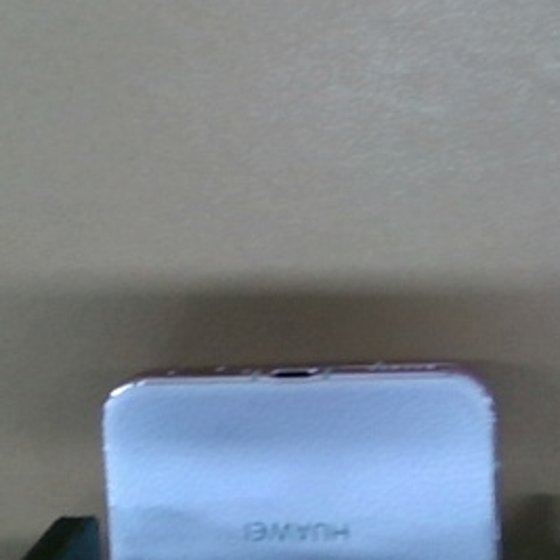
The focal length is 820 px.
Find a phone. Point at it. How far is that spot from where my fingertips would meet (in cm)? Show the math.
Where the fingertips would meet: pixel (341, 536), depth: about 16.4 cm
Phone: pixel (305, 523), depth: about 15.1 cm
Forward = object depth - fingertip depth = 15.1 - 16.4 = -1.3 cm
Right of the fingertips: about -0.6 cm
Down from the fingertips: about -0.7 cm
Distance = sqrt(forward^2 + right^2 + down^2) = sqrt((-1.3)^2 + (-0.6)^2 + (-0.7)^2) = 1.6 cm
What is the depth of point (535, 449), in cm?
16.6
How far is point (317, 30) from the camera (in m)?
0.163
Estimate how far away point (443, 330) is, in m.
0.165
